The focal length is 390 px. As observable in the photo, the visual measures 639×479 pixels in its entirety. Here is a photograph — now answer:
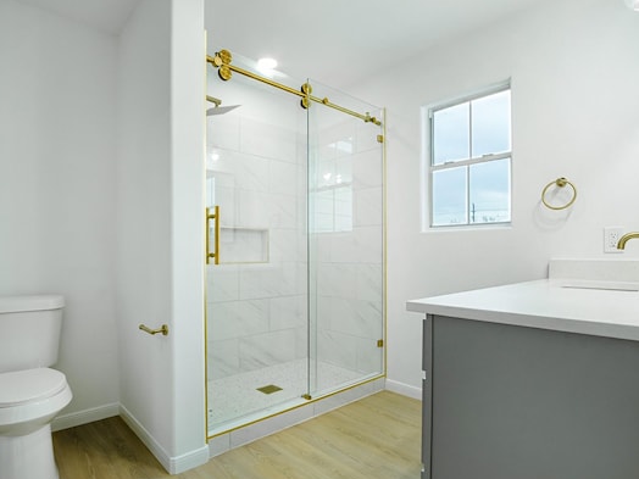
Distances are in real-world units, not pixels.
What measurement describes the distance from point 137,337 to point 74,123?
4.53ft

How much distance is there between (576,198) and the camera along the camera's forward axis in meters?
2.18

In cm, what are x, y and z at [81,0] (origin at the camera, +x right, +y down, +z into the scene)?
(-137, -137, 219)

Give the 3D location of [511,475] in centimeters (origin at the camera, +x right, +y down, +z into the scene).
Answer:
(52, 64, 106)

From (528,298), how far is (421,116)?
1.84 metres

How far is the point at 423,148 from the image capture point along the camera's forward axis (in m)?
2.87

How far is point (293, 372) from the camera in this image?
8.51ft

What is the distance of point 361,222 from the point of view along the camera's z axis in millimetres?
2966

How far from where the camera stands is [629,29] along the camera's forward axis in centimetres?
204

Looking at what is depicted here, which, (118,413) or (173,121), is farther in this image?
(118,413)

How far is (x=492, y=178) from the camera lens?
102 inches

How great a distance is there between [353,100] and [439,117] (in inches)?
25.3

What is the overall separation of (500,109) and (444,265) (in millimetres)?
1074

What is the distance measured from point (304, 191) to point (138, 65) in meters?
1.24

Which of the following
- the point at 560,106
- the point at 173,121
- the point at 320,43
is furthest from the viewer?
the point at 320,43

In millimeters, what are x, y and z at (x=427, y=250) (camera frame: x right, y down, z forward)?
(768, 80, 2816)

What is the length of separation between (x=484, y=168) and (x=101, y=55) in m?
2.62

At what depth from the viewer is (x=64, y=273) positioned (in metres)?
2.31

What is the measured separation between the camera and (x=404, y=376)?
2.91 meters

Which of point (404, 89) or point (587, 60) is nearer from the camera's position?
point (587, 60)

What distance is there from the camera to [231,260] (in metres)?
2.29

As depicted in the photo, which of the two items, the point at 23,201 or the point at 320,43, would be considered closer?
the point at 23,201

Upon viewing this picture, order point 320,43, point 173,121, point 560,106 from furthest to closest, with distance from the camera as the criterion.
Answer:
1. point 320,43
2. point 560,106
3. point 173,121
